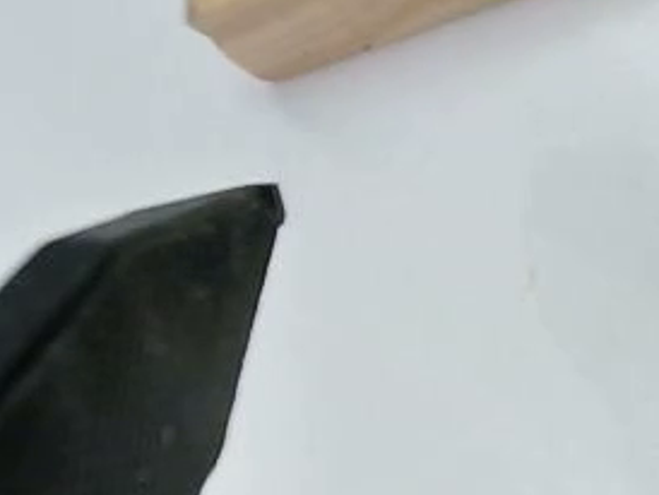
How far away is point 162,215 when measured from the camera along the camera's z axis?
8.3 cm

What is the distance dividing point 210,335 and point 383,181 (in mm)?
88

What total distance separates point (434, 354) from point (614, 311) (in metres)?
0.039

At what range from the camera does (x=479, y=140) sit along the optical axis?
6.19 inches

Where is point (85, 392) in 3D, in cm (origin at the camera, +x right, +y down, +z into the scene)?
(-1.9, 1.2, 6.9)

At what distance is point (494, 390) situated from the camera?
0.472 ft

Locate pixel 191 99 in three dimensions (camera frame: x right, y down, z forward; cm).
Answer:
(-3.7, -4.1, 21.2)

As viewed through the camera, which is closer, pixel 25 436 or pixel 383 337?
pixel 25 436

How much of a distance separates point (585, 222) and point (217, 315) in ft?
0.266

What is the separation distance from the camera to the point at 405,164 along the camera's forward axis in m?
0.167

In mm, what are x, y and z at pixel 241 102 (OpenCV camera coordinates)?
(-23, -39, 201)

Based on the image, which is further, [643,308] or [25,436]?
[643,308]

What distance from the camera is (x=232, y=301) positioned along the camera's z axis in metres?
0.093

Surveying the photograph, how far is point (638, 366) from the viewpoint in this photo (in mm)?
128

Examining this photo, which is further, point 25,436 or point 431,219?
point 431,219

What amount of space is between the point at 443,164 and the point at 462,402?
0.169 ft

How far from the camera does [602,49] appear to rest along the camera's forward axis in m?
0.146

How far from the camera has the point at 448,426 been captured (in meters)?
0.148

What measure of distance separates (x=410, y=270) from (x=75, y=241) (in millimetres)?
94

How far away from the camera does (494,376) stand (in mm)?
144

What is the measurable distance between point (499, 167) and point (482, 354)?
0.040 metres
